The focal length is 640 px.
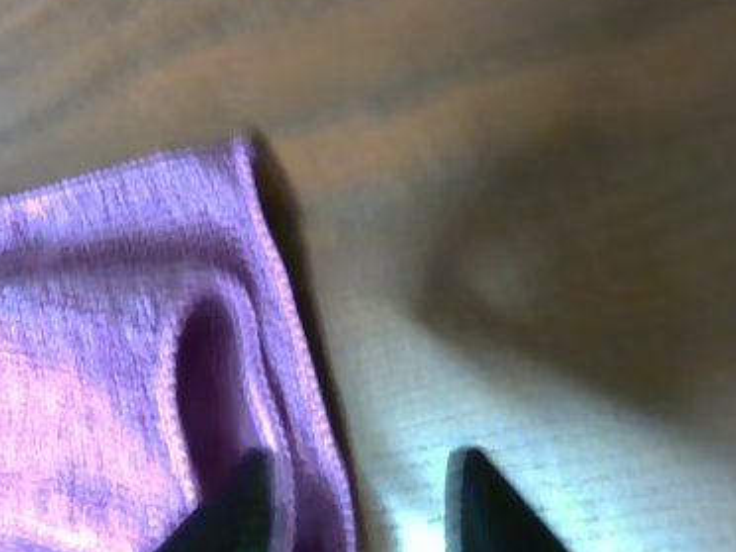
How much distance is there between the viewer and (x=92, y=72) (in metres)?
0.156

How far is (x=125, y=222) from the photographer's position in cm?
15.5

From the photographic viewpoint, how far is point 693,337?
4.41 inches

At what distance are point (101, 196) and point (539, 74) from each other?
10.6cm

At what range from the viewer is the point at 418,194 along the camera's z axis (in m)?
0.128

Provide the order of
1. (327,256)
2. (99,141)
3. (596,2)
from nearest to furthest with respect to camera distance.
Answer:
(596,2)
(327,256)
(99,141)

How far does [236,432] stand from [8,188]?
3.71 inches

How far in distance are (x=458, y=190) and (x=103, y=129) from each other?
3.57 inches

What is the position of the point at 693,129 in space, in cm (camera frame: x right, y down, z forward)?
(5.6, -2.5, 10.9)

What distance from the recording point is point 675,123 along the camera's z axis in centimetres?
11.0

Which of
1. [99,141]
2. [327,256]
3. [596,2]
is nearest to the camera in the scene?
[596,2]

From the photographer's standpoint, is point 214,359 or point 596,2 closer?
point 596,2

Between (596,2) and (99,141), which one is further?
(99,141)

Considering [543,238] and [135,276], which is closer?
[543,238]

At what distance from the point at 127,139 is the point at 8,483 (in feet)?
0.295

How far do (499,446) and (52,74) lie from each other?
140 mm

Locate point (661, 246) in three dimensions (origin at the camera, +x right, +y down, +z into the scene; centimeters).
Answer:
(5.1, -0.5, 11.3)

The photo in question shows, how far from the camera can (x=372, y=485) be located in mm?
137

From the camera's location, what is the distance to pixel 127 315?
13.7cm

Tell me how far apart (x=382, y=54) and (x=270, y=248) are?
4.7cm

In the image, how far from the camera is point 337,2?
0.431 feet

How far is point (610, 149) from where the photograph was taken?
114 mm

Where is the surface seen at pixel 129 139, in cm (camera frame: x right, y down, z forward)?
(-5.8, -3.3, 15.3)
